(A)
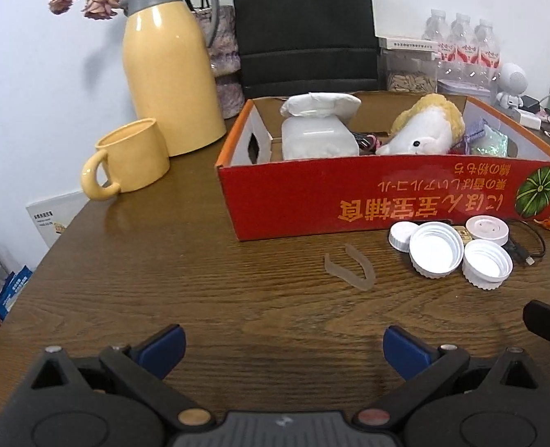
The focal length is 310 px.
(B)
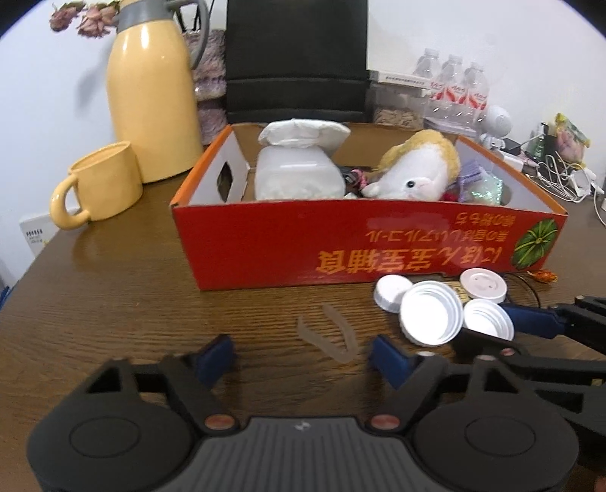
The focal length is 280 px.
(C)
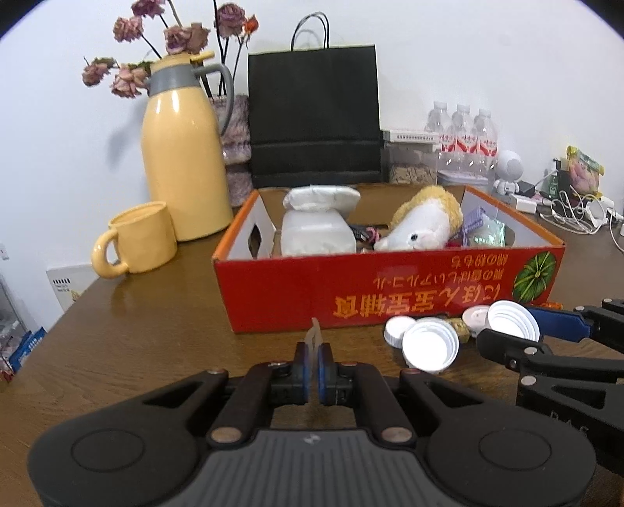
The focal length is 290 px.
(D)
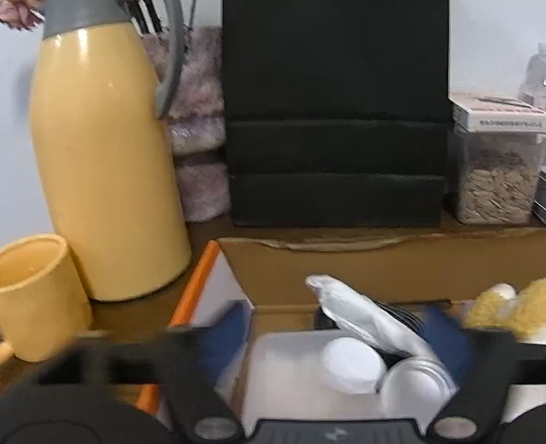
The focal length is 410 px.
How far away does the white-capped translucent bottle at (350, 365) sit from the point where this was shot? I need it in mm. 183
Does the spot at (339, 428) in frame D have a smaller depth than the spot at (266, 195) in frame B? Yes
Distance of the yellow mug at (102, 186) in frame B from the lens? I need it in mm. 264
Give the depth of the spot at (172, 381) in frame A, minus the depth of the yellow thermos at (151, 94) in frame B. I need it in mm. -120
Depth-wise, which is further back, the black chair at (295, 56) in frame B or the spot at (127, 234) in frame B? black chair at (295, 56) in frame B
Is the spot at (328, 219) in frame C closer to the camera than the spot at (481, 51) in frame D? Yes
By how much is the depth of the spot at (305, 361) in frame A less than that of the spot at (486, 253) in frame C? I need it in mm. 41
